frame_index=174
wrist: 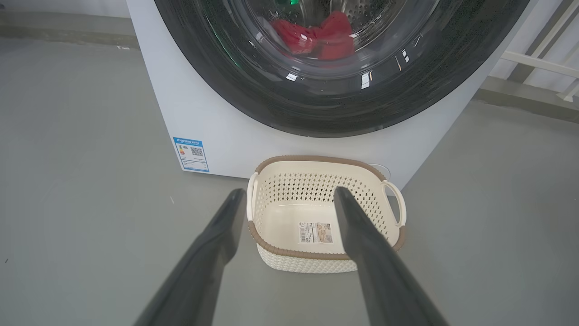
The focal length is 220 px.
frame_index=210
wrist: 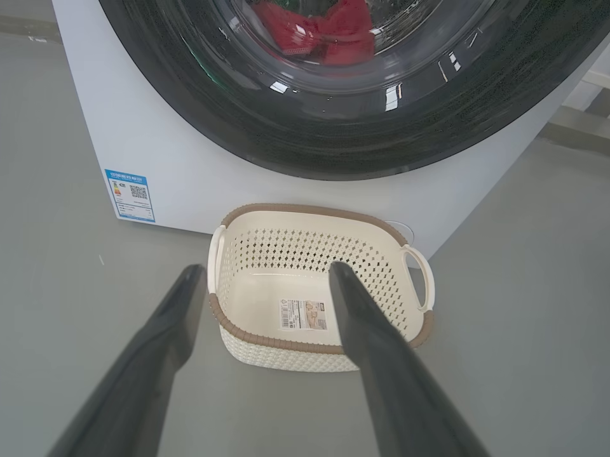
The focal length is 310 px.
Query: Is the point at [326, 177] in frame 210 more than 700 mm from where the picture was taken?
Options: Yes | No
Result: No
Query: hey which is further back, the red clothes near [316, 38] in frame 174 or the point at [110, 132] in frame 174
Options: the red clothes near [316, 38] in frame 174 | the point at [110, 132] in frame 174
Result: the point at [110, 132] in frame 174
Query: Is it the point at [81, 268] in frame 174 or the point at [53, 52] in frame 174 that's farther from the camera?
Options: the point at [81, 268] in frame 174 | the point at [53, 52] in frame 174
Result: the point at [53, 52] in frame 174
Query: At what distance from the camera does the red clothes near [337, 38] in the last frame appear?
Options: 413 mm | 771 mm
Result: 413 mm
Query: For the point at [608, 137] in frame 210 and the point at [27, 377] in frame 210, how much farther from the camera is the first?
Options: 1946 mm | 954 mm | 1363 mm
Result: 954 mm
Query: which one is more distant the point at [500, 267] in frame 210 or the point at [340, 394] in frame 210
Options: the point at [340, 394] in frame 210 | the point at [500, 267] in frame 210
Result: the point at [500, 267] in frame 210
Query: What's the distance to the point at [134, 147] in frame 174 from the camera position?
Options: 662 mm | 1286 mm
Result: 662 mm
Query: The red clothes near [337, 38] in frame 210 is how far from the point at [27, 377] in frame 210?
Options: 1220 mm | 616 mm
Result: 616 mm
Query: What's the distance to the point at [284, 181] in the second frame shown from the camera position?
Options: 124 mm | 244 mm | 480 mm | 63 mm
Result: 480 mm
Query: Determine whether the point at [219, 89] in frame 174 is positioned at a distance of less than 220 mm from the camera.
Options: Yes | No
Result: No
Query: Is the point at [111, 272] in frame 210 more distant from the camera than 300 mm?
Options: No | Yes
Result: Yes
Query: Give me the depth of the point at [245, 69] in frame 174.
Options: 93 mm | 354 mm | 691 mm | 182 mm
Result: 354 mm
